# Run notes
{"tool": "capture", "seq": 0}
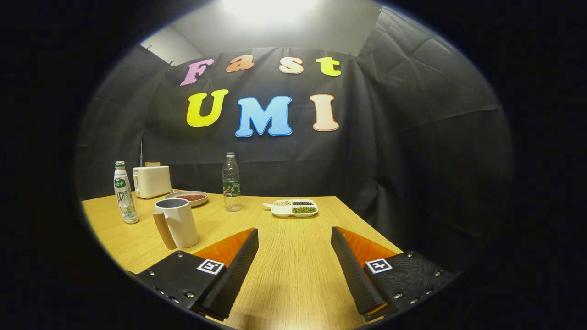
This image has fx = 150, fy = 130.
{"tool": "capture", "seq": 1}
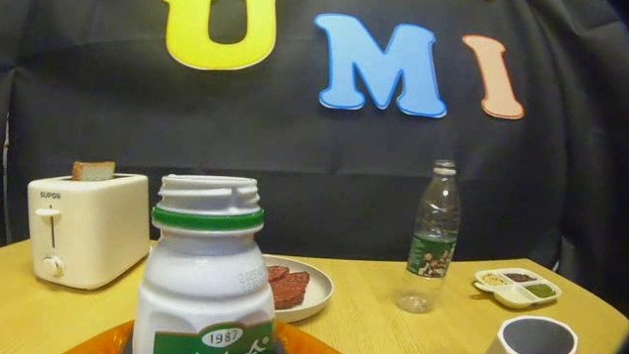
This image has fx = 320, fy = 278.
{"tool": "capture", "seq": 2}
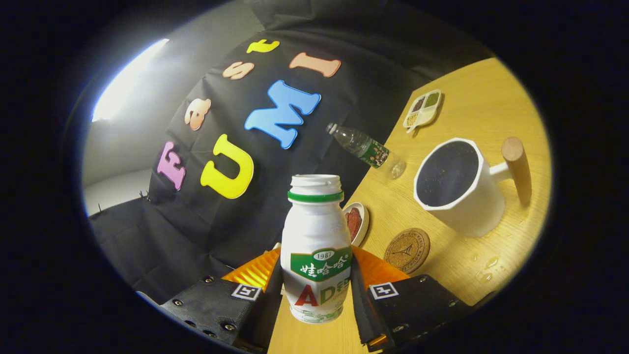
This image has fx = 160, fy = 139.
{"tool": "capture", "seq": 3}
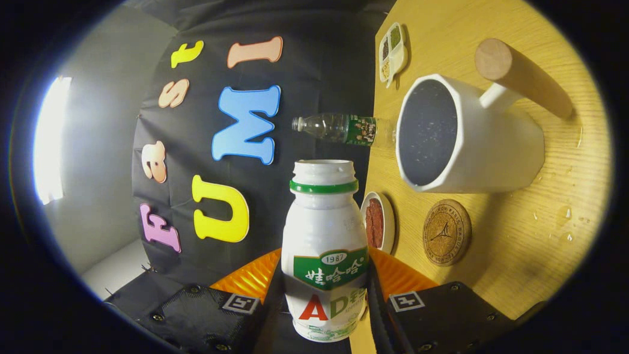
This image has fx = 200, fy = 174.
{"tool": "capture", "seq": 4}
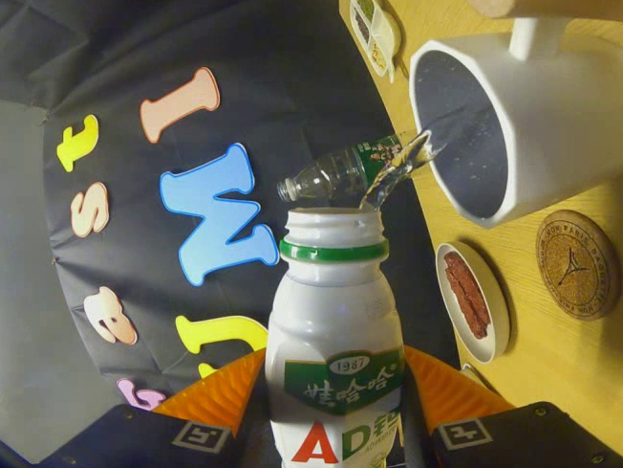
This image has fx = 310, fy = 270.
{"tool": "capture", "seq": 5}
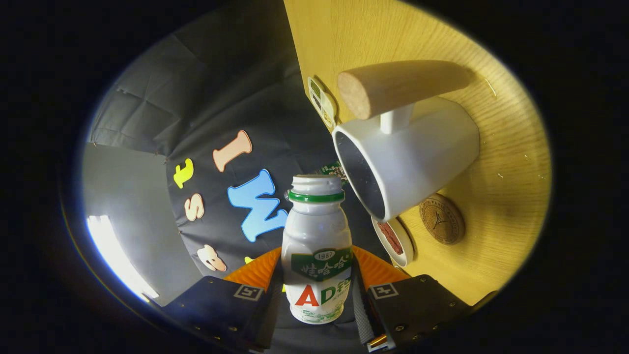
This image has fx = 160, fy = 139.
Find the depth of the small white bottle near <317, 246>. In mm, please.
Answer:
95
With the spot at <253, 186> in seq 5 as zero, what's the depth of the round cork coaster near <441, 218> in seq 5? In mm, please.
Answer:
-632
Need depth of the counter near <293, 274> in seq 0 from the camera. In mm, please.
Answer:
167
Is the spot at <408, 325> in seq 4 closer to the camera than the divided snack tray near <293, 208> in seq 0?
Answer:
No
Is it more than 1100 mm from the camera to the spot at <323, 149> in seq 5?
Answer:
No
